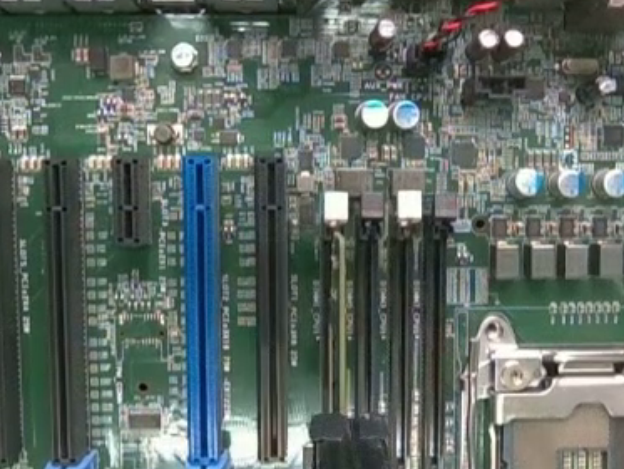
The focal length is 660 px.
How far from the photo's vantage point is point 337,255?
19.5cm

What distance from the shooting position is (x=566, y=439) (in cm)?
20.3

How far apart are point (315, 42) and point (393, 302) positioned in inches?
3.19

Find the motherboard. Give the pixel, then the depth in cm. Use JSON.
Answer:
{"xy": [198, 104], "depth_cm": 19.5}

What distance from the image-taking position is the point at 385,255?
0.646ft

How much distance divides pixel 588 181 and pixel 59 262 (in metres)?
0.161

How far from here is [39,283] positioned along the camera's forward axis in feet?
0.652

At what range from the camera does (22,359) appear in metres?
0.201

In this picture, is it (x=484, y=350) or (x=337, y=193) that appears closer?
(x=337, y=193)

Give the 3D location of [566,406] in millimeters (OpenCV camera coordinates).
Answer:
(77, 52, 199)

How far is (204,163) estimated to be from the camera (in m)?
0.188

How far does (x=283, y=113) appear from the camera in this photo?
196mm

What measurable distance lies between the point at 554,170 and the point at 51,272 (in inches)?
6.07

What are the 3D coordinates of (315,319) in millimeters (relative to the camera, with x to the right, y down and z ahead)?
(1, 25, 201)

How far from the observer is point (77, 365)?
199 mm

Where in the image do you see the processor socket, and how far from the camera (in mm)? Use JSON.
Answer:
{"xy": [591, 424], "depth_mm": 202}

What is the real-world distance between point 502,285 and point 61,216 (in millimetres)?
133
